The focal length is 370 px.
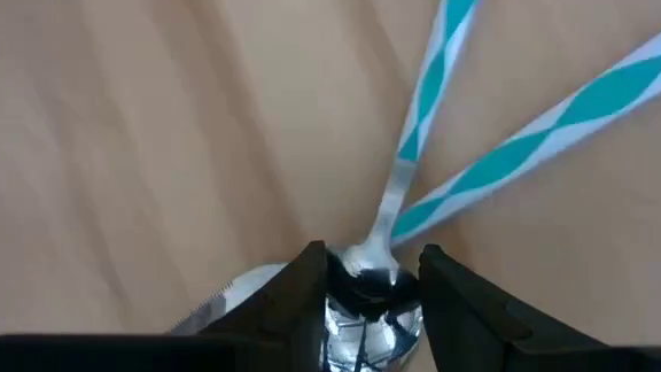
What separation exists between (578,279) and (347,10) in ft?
0.291

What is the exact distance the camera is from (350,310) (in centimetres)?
9.7

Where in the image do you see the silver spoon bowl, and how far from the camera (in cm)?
[364,319], 9.7 cm

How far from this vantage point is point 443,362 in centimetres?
8.5

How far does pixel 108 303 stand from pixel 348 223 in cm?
7.2

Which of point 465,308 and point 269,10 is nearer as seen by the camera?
point 465,308

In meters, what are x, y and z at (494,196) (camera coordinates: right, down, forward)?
(0.041, 0.003, 0.092)

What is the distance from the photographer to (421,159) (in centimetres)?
9.3

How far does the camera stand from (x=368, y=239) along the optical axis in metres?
0.097

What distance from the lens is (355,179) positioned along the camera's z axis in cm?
9.5

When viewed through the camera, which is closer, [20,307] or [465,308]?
[465,308]

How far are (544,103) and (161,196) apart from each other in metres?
0.101

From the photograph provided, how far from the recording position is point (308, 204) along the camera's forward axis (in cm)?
9.7

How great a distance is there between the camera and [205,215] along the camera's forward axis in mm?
100

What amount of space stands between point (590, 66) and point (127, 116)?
117 mm

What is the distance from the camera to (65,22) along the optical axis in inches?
3.92

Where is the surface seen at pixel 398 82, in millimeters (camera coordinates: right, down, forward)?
(17, -26, 92)
